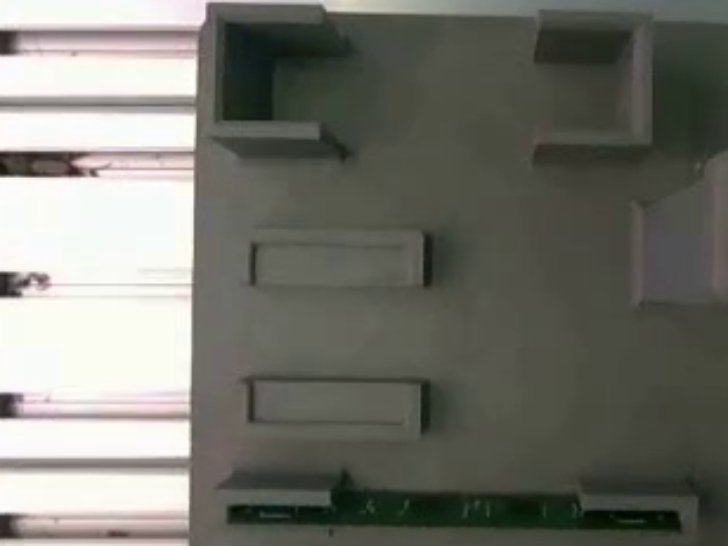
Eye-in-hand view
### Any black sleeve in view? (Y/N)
N

### Estimate the camera's range to the flat grey plastic holder plate near (x=516, y=341). I need it in cm.
approximately 30 cm

